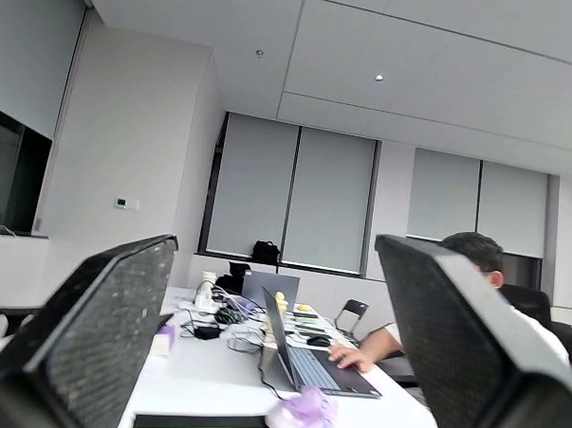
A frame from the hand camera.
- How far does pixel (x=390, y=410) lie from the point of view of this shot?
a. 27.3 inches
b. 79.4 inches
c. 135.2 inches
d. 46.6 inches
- a
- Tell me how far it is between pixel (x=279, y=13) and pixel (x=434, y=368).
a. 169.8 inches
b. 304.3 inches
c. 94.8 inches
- c
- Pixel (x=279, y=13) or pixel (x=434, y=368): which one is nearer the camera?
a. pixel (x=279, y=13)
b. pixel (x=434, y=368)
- b
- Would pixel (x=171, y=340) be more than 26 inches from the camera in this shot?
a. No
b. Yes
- b
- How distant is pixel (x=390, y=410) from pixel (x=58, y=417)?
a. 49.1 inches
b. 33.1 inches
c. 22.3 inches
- b
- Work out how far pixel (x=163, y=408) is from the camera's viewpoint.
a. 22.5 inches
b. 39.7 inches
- a
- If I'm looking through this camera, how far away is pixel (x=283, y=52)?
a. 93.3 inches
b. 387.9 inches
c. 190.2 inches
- a
